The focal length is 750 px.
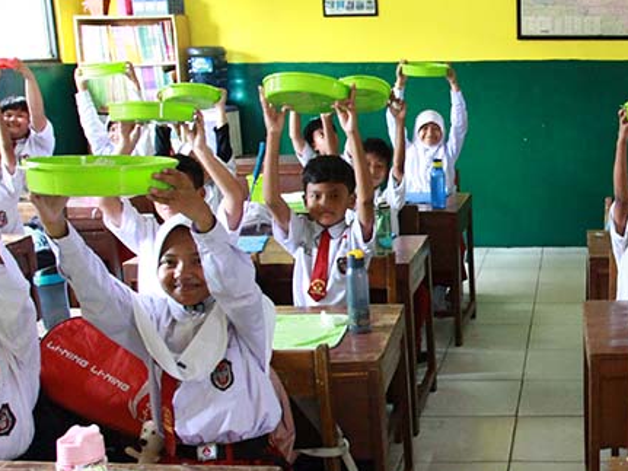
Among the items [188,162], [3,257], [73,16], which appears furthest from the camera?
[73,16]

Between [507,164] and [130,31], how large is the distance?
2.96 meters

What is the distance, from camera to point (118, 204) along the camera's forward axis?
224 centimetres

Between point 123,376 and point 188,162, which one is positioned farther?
point 188,162

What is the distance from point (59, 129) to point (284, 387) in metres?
4.22

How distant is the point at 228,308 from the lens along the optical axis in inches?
71.2

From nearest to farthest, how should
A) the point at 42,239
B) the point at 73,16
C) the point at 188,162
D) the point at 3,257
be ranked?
the point at 3,257 < the point at 188,162 < the point at 42,239 < the point at 73,16

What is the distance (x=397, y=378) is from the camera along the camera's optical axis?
2.46 m

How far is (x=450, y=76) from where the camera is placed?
4.33 metres

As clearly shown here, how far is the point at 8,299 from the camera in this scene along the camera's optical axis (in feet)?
5.67

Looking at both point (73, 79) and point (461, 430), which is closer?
point (461, 430)

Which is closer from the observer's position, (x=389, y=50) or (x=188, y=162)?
(x=188, y=162)

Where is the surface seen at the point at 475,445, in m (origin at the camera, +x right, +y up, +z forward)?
(0.63, -0.81, 2.88)

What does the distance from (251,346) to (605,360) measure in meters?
0.93

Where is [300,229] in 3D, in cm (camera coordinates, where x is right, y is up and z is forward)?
(-4, 2, 269)

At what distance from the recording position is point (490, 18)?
515 cm

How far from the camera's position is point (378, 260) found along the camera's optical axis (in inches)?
111

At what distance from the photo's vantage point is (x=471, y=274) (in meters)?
4.22

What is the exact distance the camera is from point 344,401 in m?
2.07

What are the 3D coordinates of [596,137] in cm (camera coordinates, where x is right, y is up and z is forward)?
(204, 70, 516)

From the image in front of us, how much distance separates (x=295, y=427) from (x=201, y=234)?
2.01ft

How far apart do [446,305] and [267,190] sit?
6.33 feet

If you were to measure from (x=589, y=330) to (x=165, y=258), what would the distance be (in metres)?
1.19
